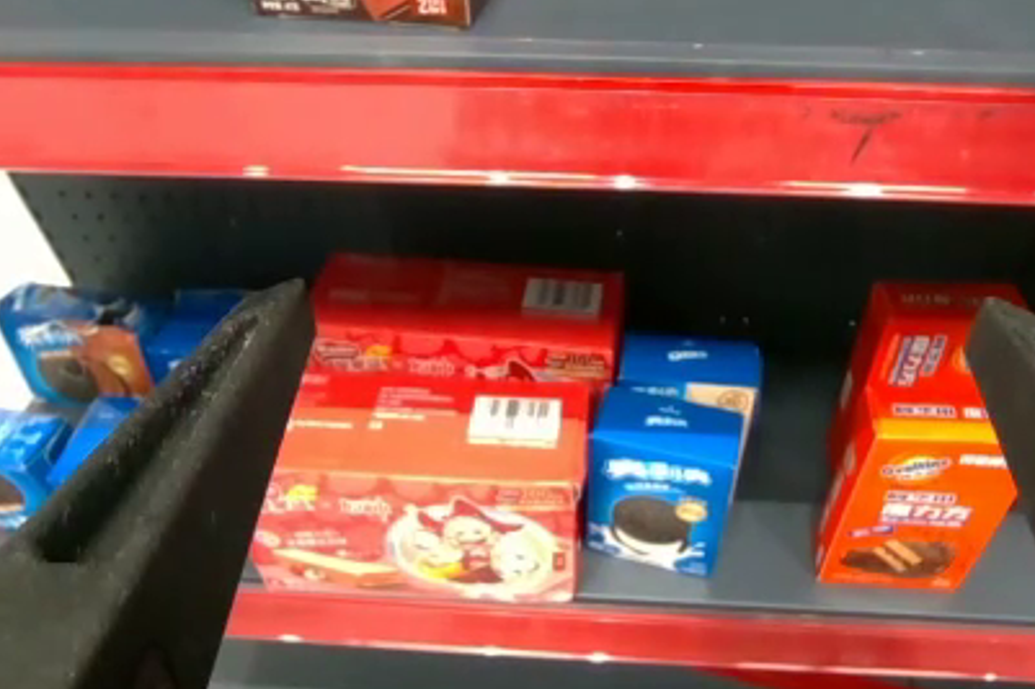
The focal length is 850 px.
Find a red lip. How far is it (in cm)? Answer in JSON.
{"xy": [600, 125], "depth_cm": 31.2}
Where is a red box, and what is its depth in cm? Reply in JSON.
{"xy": [434, 450], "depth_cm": 53.0}
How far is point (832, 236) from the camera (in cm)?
70.7
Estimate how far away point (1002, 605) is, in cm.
62.9
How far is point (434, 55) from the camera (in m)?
0.313
